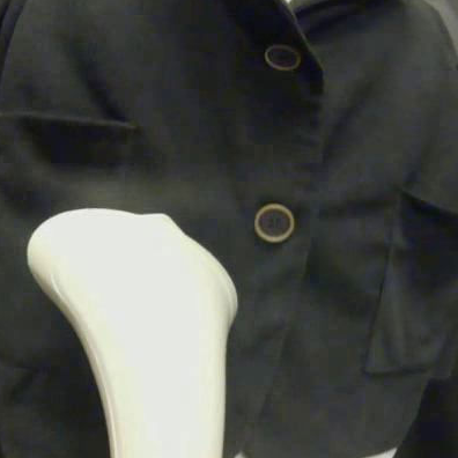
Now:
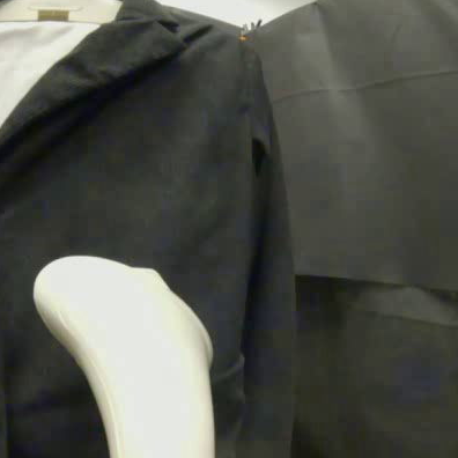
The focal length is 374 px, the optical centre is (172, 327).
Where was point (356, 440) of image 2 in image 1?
out of view
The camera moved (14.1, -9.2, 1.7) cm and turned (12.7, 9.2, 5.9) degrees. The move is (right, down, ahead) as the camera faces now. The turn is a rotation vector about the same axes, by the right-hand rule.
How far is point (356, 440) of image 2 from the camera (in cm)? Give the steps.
Match in image 1: out of view, so can't triangulate
Depth by eye ≈ 47.6 cm
